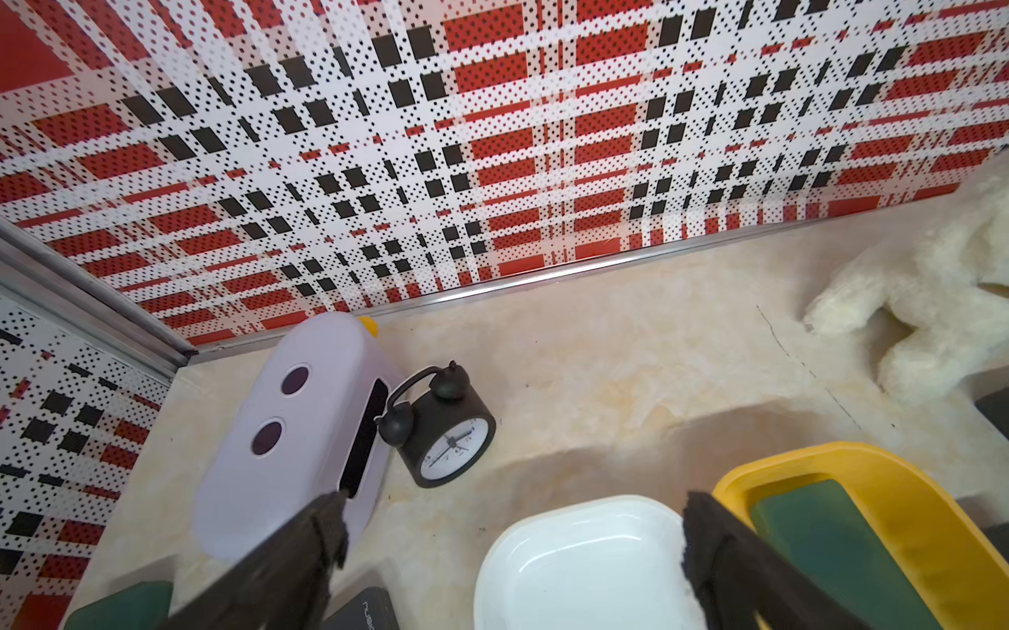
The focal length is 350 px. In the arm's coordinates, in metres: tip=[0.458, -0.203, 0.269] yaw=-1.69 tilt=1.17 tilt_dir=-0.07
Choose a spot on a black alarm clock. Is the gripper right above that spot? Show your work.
Black alarm clock: at (439, 429)
Where the gripper would land: (546, 588)
Error right in the image ≈ -0.079 m
Error up in the image ≈ 0.097 m
Image right, in the arm's axes = (cos(yaw), sin(yaw)) = (cos(-1.69), sin(-1.69)) = (-0.119, -0.993)
Image up, in the arm's axes = (-sin(yaw), cos(yaw)) = (0.993, -0.119)
Move = error right × image right + error up × image up = -0.079 × (-0.119, -0.993) + 0.097 × (0.993, -0.119) = (0.106, 0.067) m
New position = tip + move = (0.458, -0.203) + (0.106, 0.067) = (0.564, -0.136) m
Length of the move = √(0.106² + 0.067²) = 0.125 m
Lined up (within 0.02 m)? 0.125 ≥ 0.02, so no
